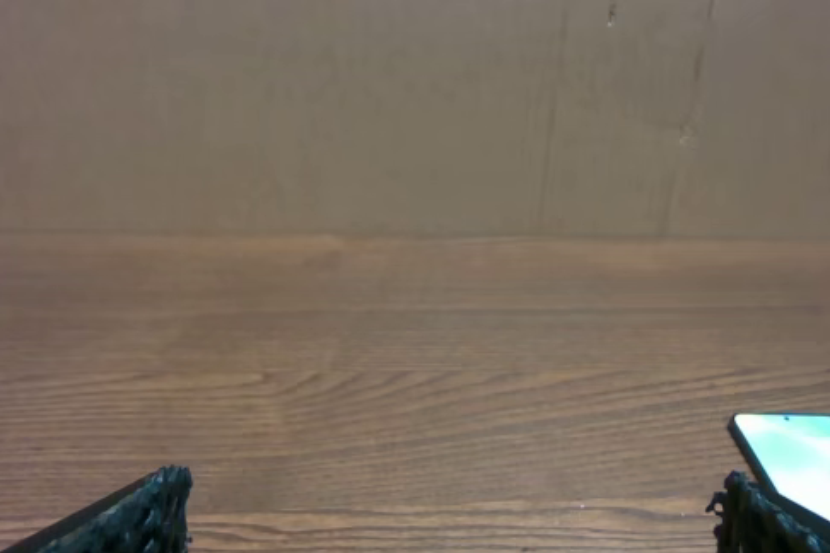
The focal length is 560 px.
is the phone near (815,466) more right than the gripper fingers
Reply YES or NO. YES
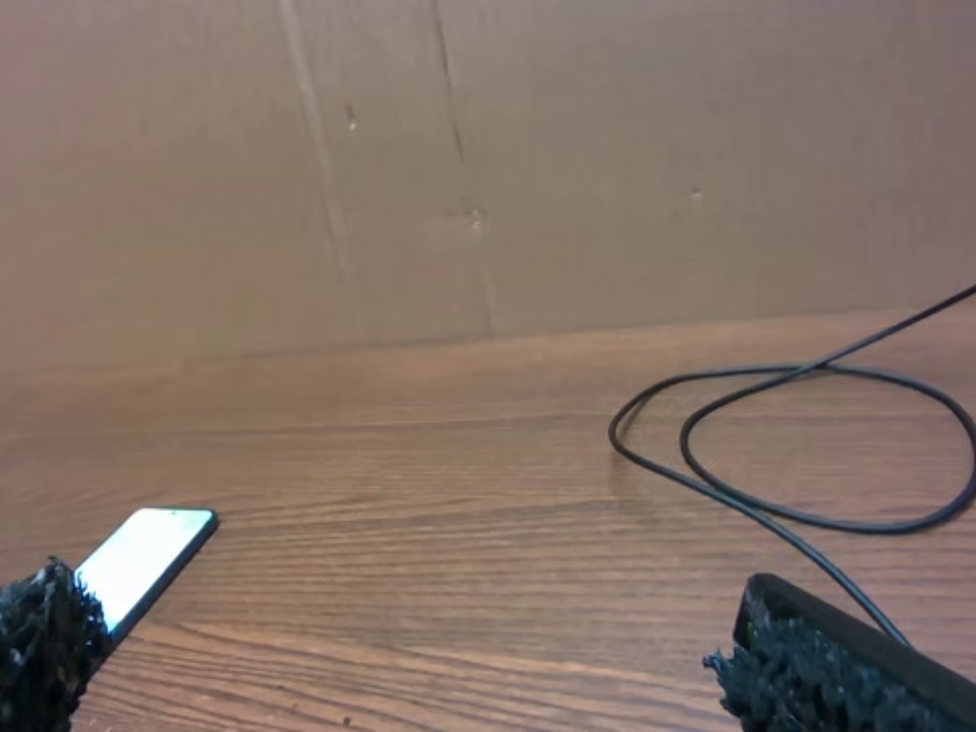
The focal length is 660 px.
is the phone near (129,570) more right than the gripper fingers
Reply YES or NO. NO
